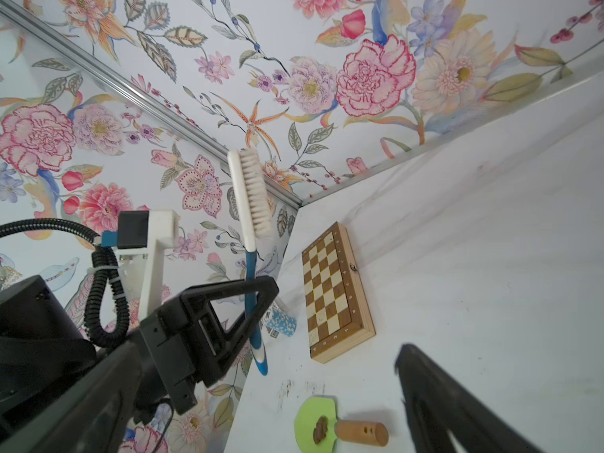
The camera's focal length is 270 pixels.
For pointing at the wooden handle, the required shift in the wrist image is down.
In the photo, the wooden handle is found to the right of the gripper.
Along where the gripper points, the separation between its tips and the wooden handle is 12.5 centimetres.
